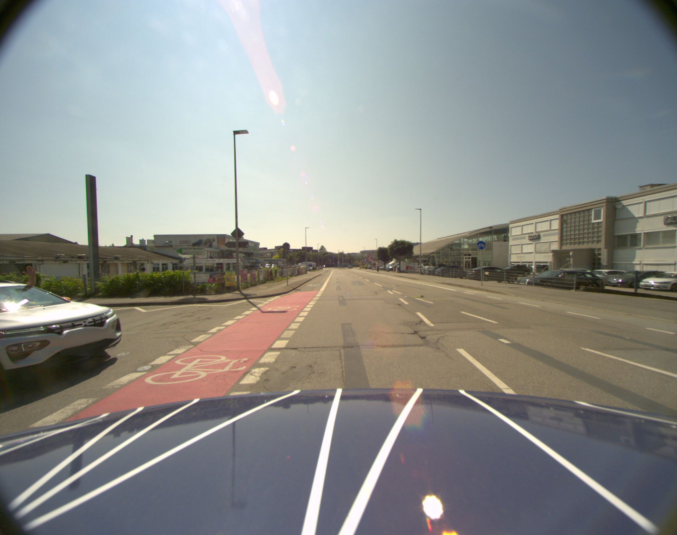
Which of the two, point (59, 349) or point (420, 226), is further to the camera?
point (420, 226)

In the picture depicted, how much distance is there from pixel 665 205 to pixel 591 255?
273 inches

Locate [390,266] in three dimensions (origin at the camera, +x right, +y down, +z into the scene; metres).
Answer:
(12.04, -0.78, 56.91)

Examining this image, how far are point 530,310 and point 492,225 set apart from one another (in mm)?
47474

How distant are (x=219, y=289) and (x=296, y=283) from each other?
30.1 ft

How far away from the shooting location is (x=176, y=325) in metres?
7.18

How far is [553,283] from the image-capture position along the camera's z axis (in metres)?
13.3

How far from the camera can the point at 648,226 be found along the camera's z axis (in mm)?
22899

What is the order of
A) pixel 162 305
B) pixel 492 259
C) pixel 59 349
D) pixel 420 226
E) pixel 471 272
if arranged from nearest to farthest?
pixel 59 349 < pixel 162 305 < pixel 471 272 < pixel 420 226 < pixel 492 259

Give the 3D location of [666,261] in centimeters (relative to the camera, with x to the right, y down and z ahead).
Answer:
(2972, -77, 2162)

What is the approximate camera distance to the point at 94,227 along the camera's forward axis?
1220 cm

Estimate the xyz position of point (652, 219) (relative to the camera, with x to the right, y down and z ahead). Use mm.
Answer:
(29738, -4782, 22635)

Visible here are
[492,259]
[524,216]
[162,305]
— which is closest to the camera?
[162,305]

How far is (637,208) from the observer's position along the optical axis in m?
23.8

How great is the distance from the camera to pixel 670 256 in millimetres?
21381

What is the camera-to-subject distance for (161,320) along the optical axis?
25.7ft

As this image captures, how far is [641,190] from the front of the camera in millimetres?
25620

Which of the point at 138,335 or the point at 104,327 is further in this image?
the point at 138,335

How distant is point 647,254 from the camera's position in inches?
906

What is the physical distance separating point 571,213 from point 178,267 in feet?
215

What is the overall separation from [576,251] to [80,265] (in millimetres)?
53172

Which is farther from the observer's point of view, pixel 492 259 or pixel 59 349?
pixel 492 259

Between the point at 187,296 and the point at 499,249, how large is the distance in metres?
55.4
